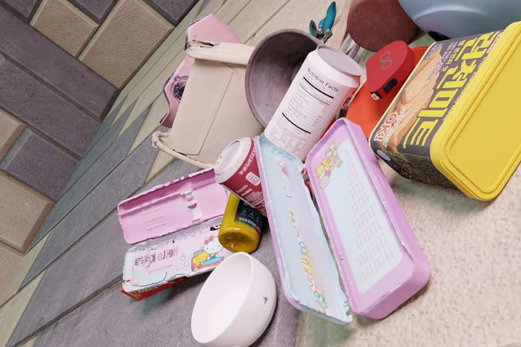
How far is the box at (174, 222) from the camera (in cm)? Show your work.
Endpoints: (119, 223), (229, 192)
Real size ≈ 16.9 cm
Size in the image = √((229 − 119)² + (223 − 192)²) = 114 px
Focal length ≈ 480 px
Depth = focal length × real size / size in the image = 480 × 16.9 / 114 = 71.2 cm
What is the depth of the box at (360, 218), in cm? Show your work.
Endpoints: (319, 140), (399, 306)
Real size ≈ 16.8 cm
Size in the image = √((399 − 319)² + (306 − 140)²) = 184 px
Depth = focal length × real size / size in the image = 480 × 16.8 / 184 = 43.8 cm
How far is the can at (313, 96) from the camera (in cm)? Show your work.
Endpoints: (343, 52), (282, 148)
Real size ≈ 13.9 cm
Size in the image = √((343 − 282)² + (148 − 52)²) = 114 px
Depth = focal length × real size / size in the image = 480 × 13.9 / 114 = 58.5 cm
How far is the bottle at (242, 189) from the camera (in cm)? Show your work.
Endpoints: (237, 139), (243, 252)
Real size ≈ 15.6 cm
Size in the image = √((243 − 237)² + (252 − 139)²) = 113 px
Depth = focal length × real size / size in the image = 480 × 15.6 / 113 = 66.3 cm
